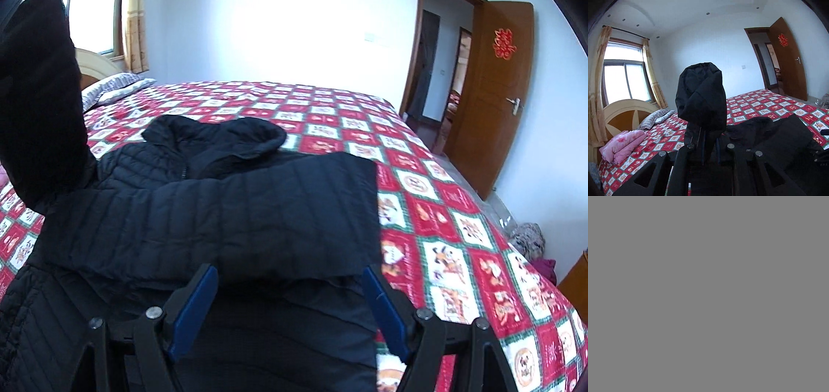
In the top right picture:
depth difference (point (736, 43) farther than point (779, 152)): 150 centimeters
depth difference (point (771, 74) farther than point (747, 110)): 236 centimeters
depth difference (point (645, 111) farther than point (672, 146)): 75 centimeters
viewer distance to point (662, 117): 110 centimeters
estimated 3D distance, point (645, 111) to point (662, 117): 42 centimeters
